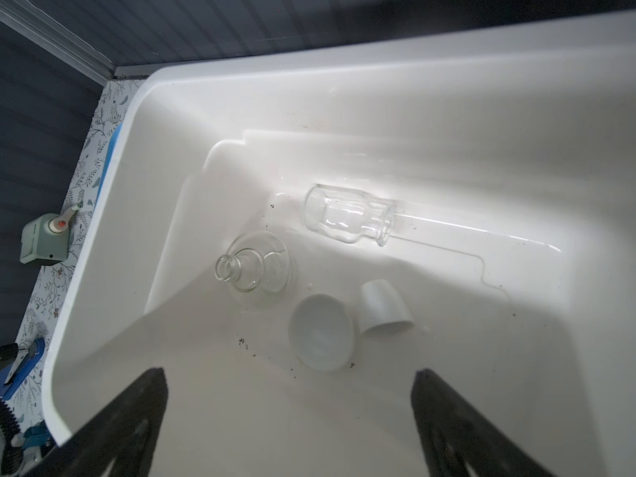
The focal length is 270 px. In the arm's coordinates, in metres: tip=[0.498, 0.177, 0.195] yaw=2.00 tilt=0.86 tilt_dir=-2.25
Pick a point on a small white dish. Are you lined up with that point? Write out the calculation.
Small white dish: at (321, 332)
Going straight down, the gripper lands at: (376, 338)
Error right in the image: about -0.047 m
Error up in the image: about 0.005 m
Image right, in the arm's axes = (cos(yaw), sin(yaw)) = (cos(2.00), sin(2.00)) = (-0.416, 0.909)
Image up, in the arm's axes = (-sin(yaw), cos(yaw)) = (-0.909, -0.416)
Move = error right * image right + error up * image up = -0.047 * (-0.416, 0.909) + 0.005 * (-0.909, -0.416) = (0.015, -0.045) m
Target = tip + move = (0.498, 0.177) + (0.015, -0.045) = (0.513, 0.132) m
Length of the move = sqrt(0.015^2 + (-0.045)^2) = 0.047 m
Lined up (within 0.02 m)? 0.047 >= 0.02, so no
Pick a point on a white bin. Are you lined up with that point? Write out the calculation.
White bin: at (520, 131)
Going straight down, the gripper lands at: (376, 338)
Error right in the image: about 0.090 m
Error up in the image: about 0.091 m
Image right, in the arm's axes = (cos(yaw), sin(yaw)) = (cos(2.00), sin(2.00)) = (-0.416, 0.909)
Image up, in the arm's axes = (-sin(yaw), cos(yaw)) = (-0.909, -0.416)
Move = error right * image right + error up * image up = 0.090 * (-0.416, 0.909) + 0.091 * (-0.909, -0.416) = (-0.120, 0.044) m
Target = tip + move = (0.498, 0.177) + (-0.120, 0.044) = (0.378, 0.221) m
Length of the move = sqrt((-0.120)^2 + 0.044^2) = 0.128 m
Lined up (within 0.02 m)? 0.128 >= 0.02, so no
